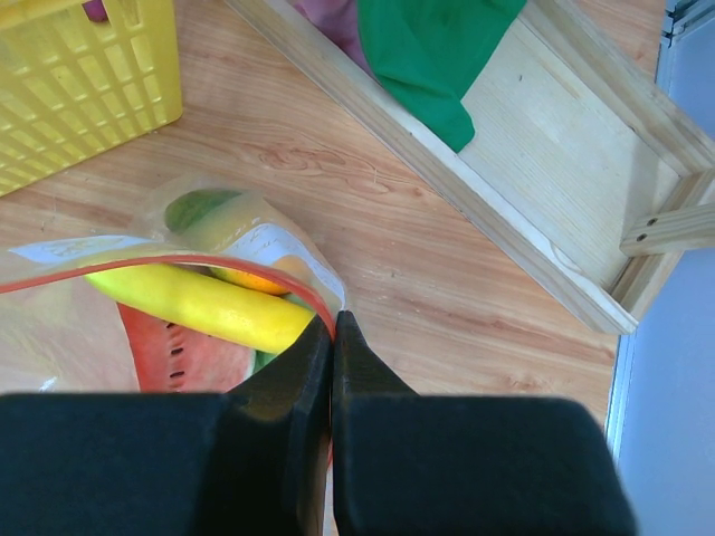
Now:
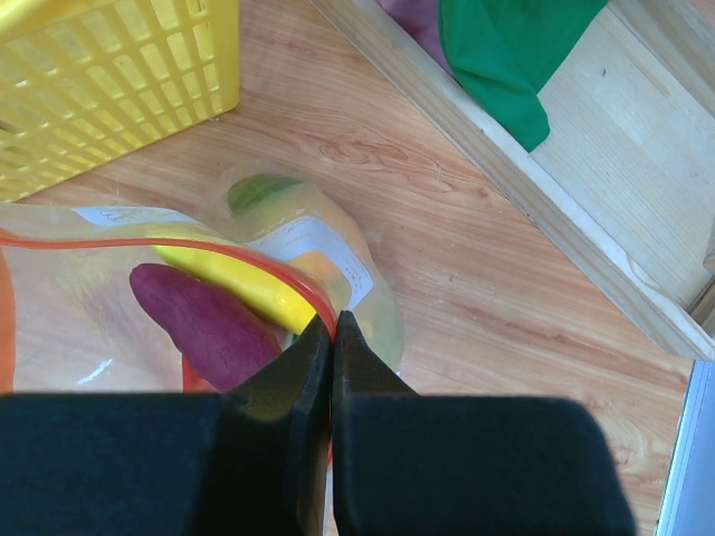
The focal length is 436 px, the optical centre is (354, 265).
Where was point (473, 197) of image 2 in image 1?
[409, 196]
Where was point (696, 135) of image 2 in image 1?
[605, 132]
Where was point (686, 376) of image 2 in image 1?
[613, 351]
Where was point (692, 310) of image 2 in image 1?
[612, 290]
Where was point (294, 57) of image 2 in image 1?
[229, 70]
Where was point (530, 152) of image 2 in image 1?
[457, 152]
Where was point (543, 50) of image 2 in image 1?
[464, 59]
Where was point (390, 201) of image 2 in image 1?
[330, 204]
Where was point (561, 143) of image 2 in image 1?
[486, 143]
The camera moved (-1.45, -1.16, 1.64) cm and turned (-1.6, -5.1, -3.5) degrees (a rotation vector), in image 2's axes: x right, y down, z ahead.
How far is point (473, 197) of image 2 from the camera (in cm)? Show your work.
In image 1: (409, 196)
Lens distortion: small
With the camera's turn undone = (409, 196) rotated by (1.6, 5.1, 3.5) degrees = (454, 187)
Parallax in x = 454 - 473 = -19 px
Pixels from centre = 454 - 354 = 100 px
Depth = (focal length · move right - pixels from centre · move ahead) / parallax = (436 · (-1.45) - 100 · 1.64) / (-19) = (-632.2 - 164) / (-19) = -796.2 / (-19) = 41.9 cm
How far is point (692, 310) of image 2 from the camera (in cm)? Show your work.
In image 1: (612, 290)
Lens distortion: small
With the camera's turn undone = (612, 290) rotated by (1.6, 5.1, 3.5) degrees = (665, 297)
Parallax in x = 665 - 692 = -27 px
Pixels from centre = 665 - 354 = 311 px
Depth = (focal length · move right - pixels from centre · move ahead) / parallax = (436 · (-1.45) - 311 · 1.64) / (-27) = (-632.2 - 510.04) / (-27) = -1142.24 / (-27) = 42.3 cm
